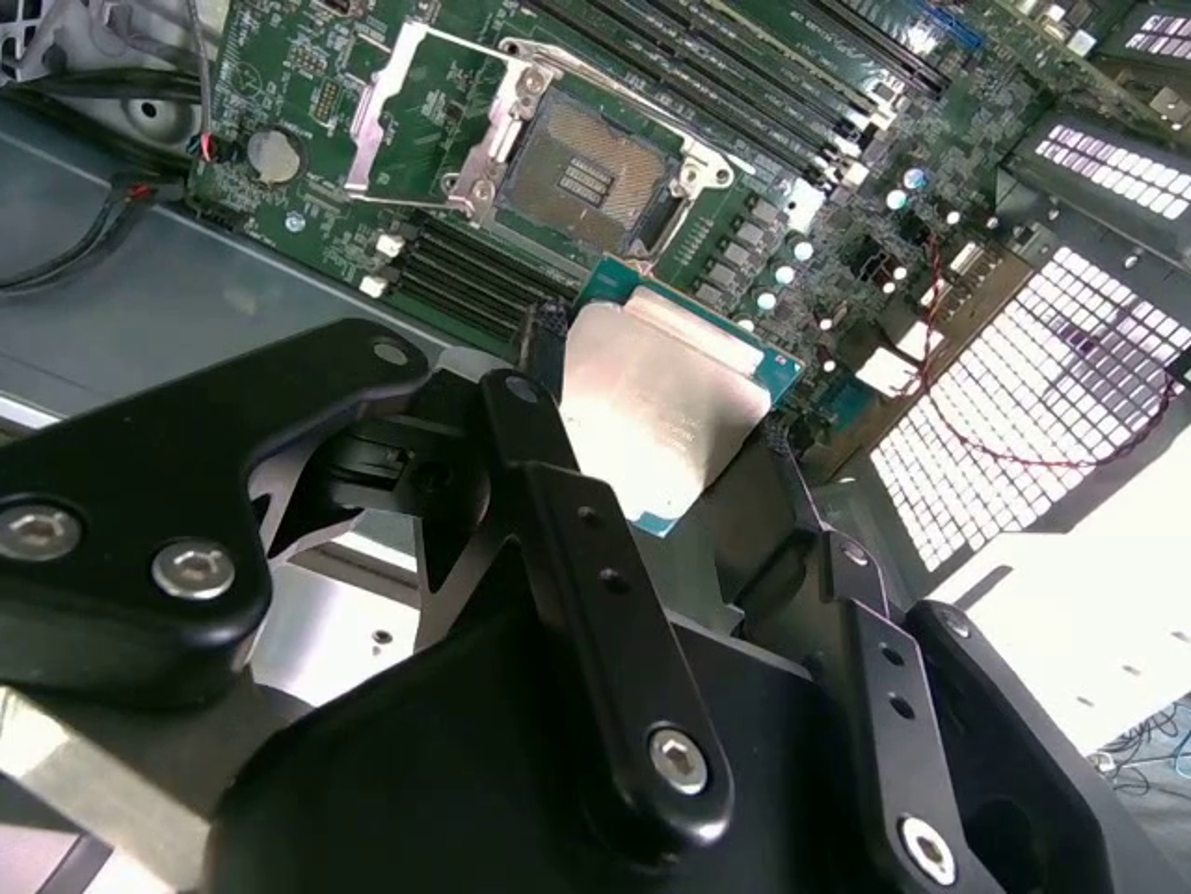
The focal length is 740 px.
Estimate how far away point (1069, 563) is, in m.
0.214
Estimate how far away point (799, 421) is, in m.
0.359
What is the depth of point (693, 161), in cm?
29.0
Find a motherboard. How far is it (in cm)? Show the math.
Pixel: (784, 159)
Endpoints: (196, 205), (994, 205)
Size in the image = 994 - 196 = 798 px
Real size ~ 33.0 cm
Distance = focal length * real size / size in the image = 740 * 33.0 / 798 = 30.6 cm
